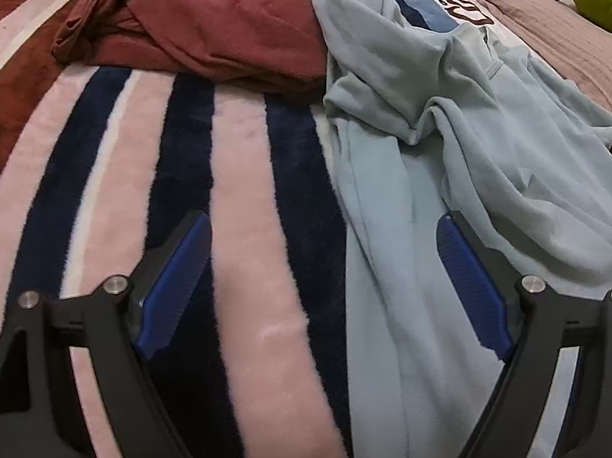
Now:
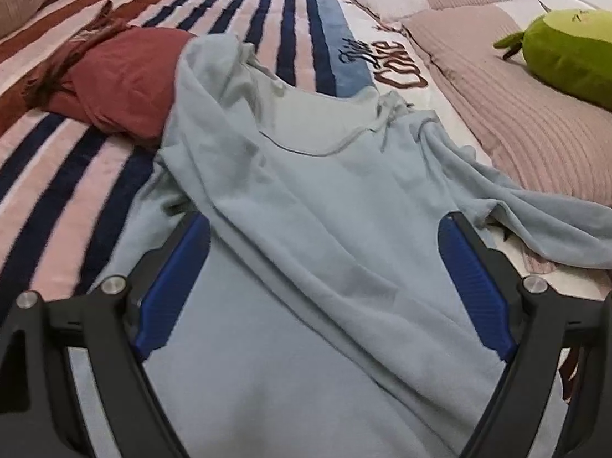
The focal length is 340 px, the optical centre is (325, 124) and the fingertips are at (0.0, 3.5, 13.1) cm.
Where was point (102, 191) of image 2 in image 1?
[260, 165]
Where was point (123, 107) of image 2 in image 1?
[254, 39]
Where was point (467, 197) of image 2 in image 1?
[591, 127]
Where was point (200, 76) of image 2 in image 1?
out of view
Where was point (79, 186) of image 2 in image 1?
[216, 163]
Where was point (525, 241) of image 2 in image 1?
out of view
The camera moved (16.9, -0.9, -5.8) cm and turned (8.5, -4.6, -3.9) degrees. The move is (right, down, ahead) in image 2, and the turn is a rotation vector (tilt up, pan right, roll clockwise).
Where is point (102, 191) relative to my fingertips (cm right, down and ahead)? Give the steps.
In image 1: (260, 165)
Lens distortion: too large to triangulate
Depth by eye ≈ 24.5 cm
Right of the camera ≈ -19.4 cm
Down from the camera ≈ 5.9 cm
Offset = (right, down, depth) - fingertips = (-19.4, 5.9, 24.5) - (0.0, 3.5, 13.1) = (-19.4, 2.4, 11.4) cm
Between the fingers? no
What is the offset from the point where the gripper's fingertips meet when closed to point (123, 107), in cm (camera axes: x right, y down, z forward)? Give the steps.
In image 1: (254, 39)
Lens distortion: too large to triangulate
Depth by eye ≈ 29.1 cm
Right of the camera ≈ -19.7 cm
Down from the camera ≈ -1.7 cm
Offset = (right, down, depth) - fingertips = (-19.7, -1.7, 29.1) - (0.0, 3.5, 13.1) = (-19.7, -5.2, 16.0) cm
Between the fingers? no
